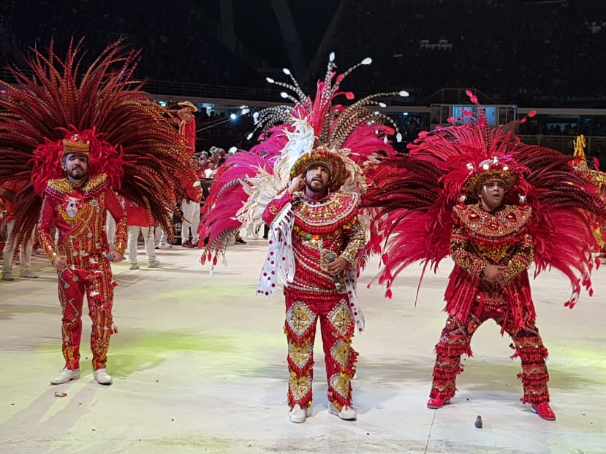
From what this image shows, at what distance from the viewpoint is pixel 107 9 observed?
99.3ft

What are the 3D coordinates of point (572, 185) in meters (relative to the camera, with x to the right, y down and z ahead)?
(1.63, -0.25, 5.03)

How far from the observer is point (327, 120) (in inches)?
199

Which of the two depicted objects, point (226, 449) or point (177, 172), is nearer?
point (226, 449)

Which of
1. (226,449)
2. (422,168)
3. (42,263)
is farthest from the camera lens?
(42,263)

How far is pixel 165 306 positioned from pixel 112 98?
10.7 ft

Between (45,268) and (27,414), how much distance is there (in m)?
6.67

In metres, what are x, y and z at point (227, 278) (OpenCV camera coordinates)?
(-0.95, 0.65, 10.56)

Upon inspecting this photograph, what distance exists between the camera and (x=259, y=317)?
7.90 meters

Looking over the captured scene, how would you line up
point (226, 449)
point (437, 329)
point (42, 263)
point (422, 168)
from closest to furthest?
point (226, 449)
point (422, 168)
point (437, 329)
point (42, 263)

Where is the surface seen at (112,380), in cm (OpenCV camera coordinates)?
(-125, 101, 553)

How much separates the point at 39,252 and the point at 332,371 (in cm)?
894

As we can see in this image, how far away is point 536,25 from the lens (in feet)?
113

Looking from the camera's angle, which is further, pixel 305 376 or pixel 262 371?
pixel 262 371

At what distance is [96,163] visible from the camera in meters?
5.43

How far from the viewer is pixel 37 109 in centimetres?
562

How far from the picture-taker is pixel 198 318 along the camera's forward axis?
25.7ft

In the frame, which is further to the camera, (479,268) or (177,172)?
(177,172)

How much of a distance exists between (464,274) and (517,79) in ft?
97.4

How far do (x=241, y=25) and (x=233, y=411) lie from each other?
101ft

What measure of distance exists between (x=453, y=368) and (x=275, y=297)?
4335 millimetres

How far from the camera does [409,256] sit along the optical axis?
17.0 ft

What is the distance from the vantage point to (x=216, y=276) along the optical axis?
35.1ft
